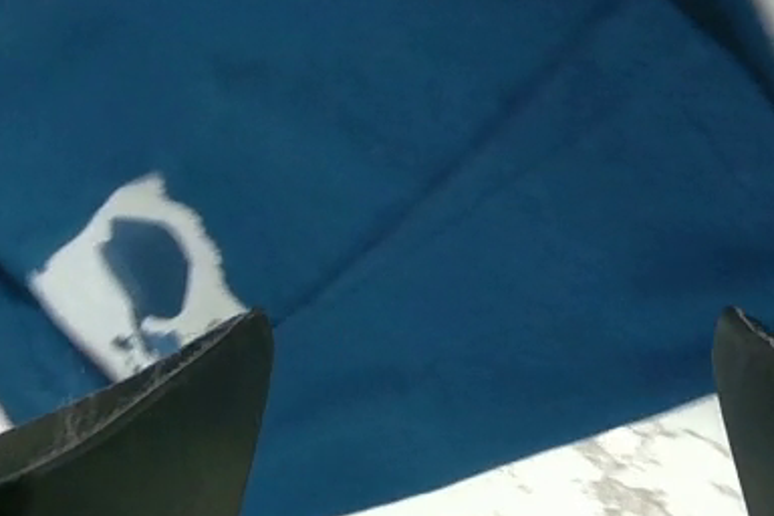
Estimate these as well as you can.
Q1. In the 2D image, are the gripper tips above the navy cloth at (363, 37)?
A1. No.

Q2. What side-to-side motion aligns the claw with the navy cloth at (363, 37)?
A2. Left 1.7 inches.

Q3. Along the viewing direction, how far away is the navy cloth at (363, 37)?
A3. 10.5 inches.

